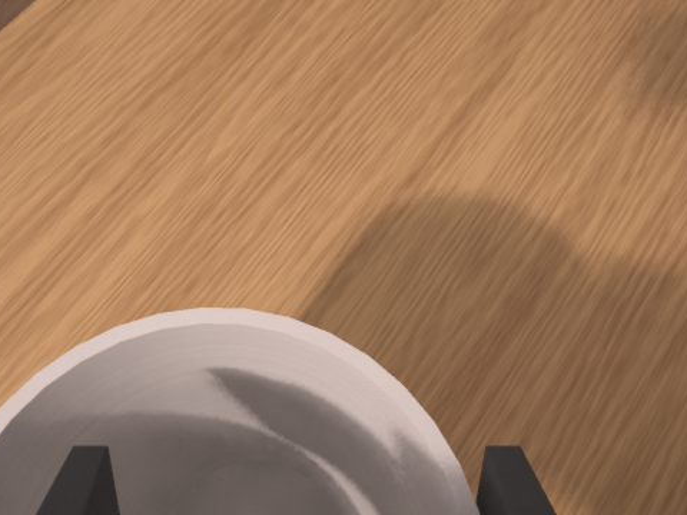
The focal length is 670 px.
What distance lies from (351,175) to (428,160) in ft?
0.10

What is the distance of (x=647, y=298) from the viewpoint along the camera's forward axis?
23.8 cm

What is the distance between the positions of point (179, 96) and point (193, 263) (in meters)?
0.07

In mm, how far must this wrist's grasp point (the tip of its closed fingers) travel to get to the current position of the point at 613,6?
257

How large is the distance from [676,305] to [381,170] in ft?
0.37

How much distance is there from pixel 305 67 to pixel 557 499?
0.593 feet

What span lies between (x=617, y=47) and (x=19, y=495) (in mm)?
266

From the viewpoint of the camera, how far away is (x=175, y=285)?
0.759ft

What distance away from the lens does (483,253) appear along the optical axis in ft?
0.79

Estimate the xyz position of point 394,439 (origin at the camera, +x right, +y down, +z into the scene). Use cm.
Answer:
(0.9, 3.4, 12.6)

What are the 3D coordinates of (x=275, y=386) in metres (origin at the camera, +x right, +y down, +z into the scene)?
(-0.015, 0.028, 0.145)

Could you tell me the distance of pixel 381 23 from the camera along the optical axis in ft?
0.92

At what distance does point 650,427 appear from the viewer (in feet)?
0.72

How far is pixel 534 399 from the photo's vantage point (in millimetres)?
222

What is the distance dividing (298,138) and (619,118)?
12.4cm

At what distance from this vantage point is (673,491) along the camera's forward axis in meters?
0.21

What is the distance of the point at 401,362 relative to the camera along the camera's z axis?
22.5cm

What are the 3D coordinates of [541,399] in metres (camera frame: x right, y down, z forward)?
(0.064, 0.046, 0.222)

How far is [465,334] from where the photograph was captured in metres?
0.23
